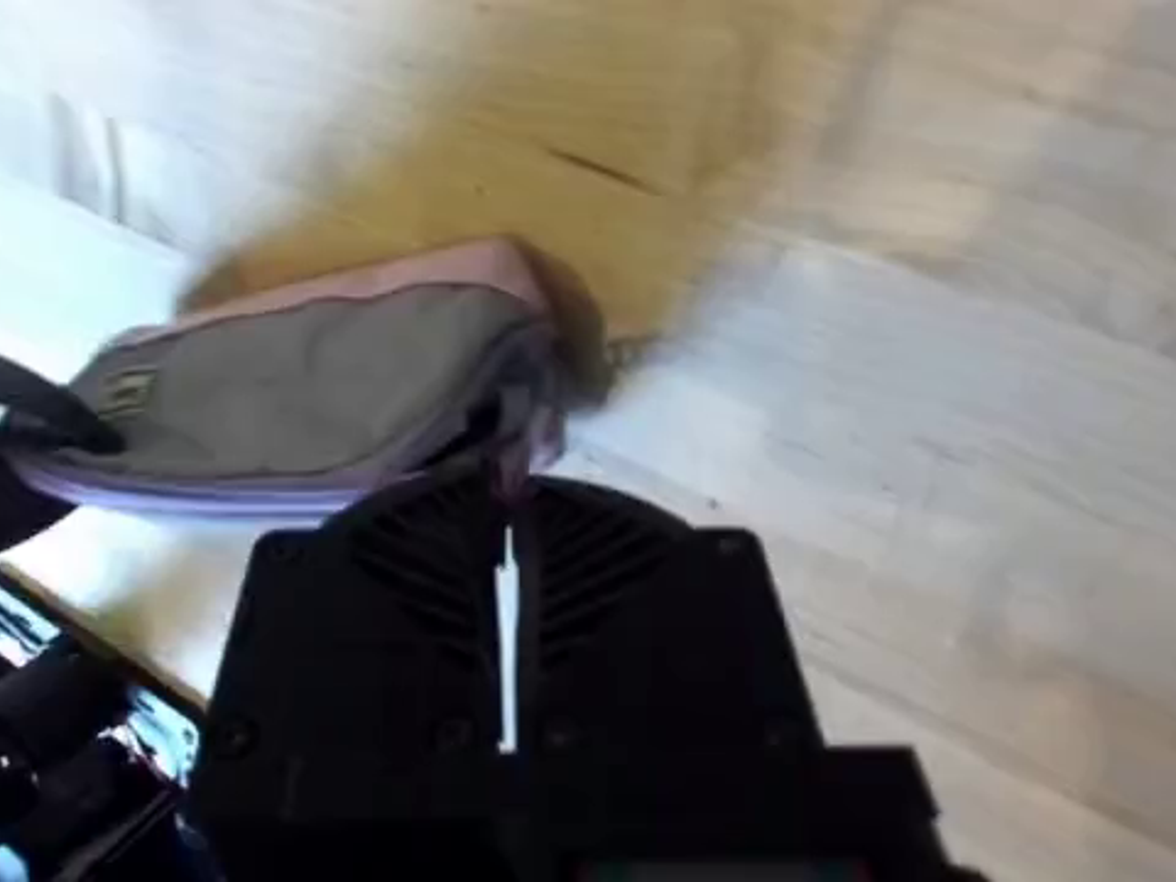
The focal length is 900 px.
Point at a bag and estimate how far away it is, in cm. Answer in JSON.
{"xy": [368, 376], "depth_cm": 28.2}
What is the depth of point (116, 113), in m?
0.372
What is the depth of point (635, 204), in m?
0.274
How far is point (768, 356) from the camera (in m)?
0.272
